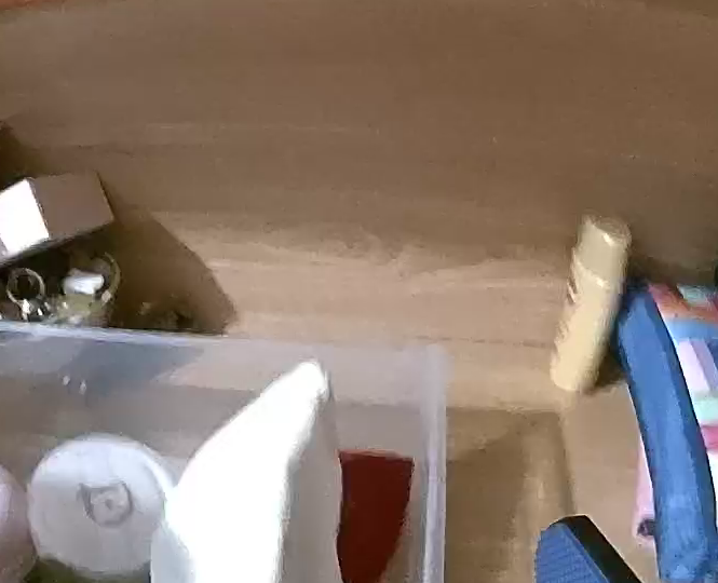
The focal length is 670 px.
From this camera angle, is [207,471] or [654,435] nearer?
[207,471]

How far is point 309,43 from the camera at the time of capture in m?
0.32

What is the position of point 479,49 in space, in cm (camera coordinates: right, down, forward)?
(6.3, -12.0, 31.4)

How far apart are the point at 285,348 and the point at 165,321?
13.5 cm

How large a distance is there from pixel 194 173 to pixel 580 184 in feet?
0.69

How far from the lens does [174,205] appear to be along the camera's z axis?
14.63 inches

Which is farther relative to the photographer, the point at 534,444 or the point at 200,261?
the point at 200,261

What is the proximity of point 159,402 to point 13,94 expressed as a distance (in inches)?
7.95

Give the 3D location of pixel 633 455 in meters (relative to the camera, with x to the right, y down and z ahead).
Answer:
(0.146, 0.082, 0.322)

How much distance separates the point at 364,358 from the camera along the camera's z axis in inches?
10.61

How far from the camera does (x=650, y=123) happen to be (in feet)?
1.06

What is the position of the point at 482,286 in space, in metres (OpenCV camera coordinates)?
(0.071, -0.003, 0.382)

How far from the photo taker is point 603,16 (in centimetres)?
29.8

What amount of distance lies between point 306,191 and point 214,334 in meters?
0.11

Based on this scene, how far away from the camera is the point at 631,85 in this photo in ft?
1.03

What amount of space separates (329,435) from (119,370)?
5.22 inches

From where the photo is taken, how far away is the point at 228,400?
0.30m

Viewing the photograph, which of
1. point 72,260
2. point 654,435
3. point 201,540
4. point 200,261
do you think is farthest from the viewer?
point 200,261

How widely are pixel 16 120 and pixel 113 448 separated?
0.22 m

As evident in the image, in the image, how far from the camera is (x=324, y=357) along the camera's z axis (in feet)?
0.89

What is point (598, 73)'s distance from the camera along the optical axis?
0.31m

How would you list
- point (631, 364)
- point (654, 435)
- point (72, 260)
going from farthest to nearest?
point (72, 260) > point (631, 364) > point (654, 435)
